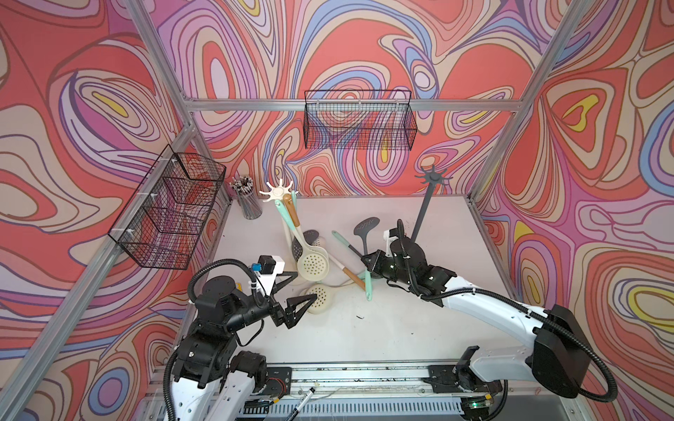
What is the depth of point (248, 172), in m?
1.148
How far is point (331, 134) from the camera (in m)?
1.025
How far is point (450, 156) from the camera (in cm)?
110.5
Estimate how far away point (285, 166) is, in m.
1.136
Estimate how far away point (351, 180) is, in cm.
120.0
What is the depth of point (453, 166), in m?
1.146
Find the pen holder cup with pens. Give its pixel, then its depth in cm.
(242, 186), 101.2 cm
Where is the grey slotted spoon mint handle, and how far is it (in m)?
(339, 236), 1.075 m
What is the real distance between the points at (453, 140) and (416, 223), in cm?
42.2
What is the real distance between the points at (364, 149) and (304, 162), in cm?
26.7
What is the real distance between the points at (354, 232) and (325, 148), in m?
0.403
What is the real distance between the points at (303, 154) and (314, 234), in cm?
34.6
